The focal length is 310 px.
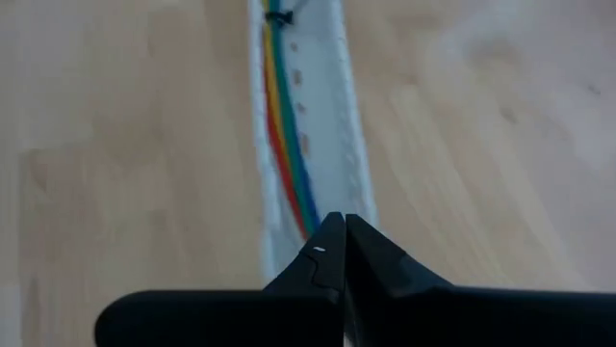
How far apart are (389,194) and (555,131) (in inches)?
5.14

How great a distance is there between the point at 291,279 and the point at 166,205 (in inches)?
5.77

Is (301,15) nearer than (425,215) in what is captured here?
No

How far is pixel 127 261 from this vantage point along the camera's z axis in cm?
17.5

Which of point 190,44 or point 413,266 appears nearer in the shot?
point 413,266

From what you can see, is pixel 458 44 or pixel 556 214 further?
pixel 458 44

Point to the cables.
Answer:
(287, 145)

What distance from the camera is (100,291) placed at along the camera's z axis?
169 millimetres

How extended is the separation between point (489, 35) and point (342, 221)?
22.7 centimetres

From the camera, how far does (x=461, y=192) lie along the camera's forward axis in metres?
0.199

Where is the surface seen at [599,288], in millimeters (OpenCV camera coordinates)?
(171, 68, 184)

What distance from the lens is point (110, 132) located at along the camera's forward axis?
19.8 centimetres

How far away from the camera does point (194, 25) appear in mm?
227

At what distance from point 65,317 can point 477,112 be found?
0.913 ft

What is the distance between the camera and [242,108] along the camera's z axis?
8.20 inches

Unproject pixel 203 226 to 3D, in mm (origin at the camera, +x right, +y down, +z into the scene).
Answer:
(-62, 30, 183)

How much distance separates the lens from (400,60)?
228 millimetres

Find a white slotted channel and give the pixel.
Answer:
(332, 125)

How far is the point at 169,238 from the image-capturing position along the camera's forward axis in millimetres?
180
